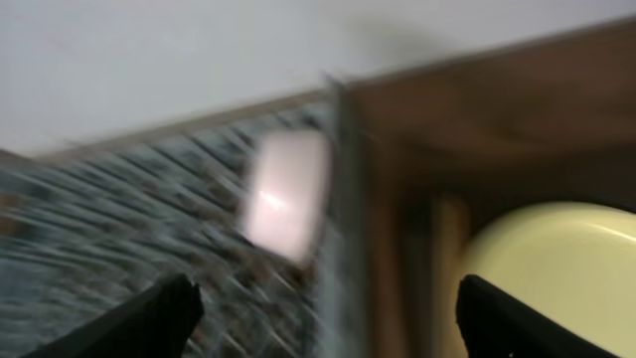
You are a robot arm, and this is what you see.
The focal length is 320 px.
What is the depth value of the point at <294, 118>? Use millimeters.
384 millimeters
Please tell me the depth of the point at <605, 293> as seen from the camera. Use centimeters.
24.6 centimeters
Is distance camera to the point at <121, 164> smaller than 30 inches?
yes
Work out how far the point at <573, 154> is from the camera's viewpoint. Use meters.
0.294 meters
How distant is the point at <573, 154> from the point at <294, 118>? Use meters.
0.283 meters
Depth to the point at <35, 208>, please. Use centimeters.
46.8 centimeters
